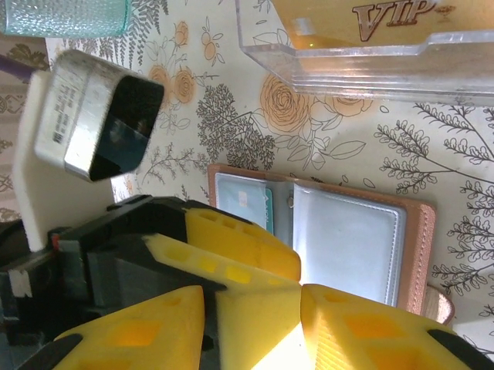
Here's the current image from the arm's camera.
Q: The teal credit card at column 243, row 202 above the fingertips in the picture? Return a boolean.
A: true
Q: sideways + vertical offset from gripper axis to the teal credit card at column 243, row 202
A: left: 0.4 centimetres; down: 2.7 centimetres
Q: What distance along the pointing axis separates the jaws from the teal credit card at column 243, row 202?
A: approx. 11.4 centimetres
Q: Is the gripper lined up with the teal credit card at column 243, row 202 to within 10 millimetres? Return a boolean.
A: false
